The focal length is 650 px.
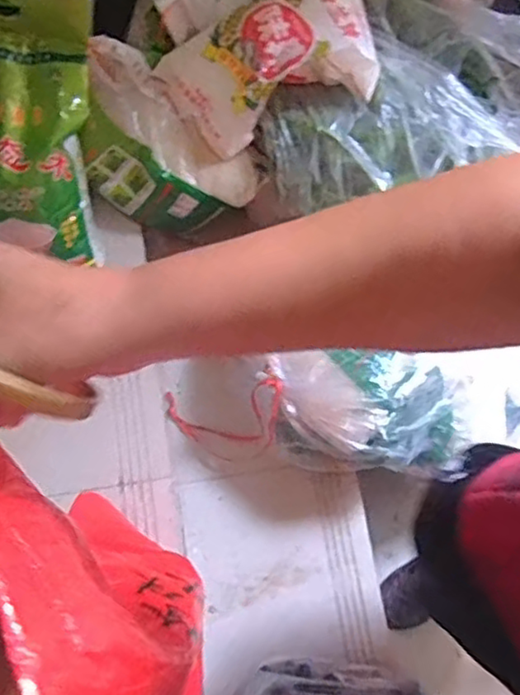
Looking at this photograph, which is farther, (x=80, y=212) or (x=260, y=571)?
(x=260, y=571)

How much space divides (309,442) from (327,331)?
0.693 m

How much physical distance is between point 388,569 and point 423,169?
0.692m

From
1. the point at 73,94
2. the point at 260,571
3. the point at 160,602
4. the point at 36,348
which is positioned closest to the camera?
the point at 36,348

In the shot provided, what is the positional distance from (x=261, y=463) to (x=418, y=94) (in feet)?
1.968

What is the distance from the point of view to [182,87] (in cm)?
91.8

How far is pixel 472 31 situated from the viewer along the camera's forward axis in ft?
3.009

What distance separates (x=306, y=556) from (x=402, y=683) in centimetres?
22.6

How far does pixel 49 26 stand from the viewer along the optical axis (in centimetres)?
79.4

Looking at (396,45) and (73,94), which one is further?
(396,45)

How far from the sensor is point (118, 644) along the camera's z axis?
1.085 feet

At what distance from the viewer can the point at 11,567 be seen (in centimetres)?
28.3

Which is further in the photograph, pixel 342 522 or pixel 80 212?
pixel 342 522

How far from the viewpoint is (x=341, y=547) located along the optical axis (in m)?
1.054

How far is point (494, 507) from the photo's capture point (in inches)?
24.25

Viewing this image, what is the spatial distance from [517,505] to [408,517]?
24.18 inches

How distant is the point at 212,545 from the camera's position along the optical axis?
105.0 cm

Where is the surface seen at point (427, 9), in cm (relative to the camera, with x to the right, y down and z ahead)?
(24.7, -49.7, 95.3)

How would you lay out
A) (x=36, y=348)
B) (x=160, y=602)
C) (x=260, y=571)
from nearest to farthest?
1. (x=36, y=348)
2. (x=160, y=602)
3. (x=260, y=571)

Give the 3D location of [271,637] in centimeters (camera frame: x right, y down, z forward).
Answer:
(1.8, 44.8, 102.1)

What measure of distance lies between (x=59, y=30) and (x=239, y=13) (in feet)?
0.810

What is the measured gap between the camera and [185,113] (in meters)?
0.925

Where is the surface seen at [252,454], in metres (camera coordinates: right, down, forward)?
(-0.013, 0.171, 1.054)
